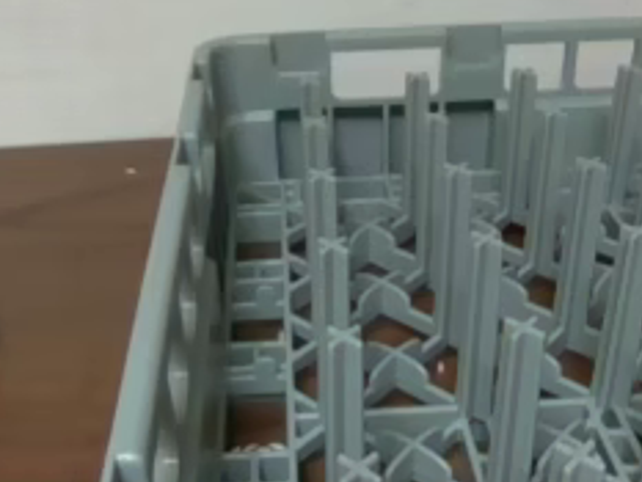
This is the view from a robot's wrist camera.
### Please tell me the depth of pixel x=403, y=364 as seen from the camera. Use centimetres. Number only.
35.9

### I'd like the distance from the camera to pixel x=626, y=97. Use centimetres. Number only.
44.8

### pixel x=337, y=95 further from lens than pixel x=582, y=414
Yes

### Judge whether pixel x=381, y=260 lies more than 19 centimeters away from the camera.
Yes

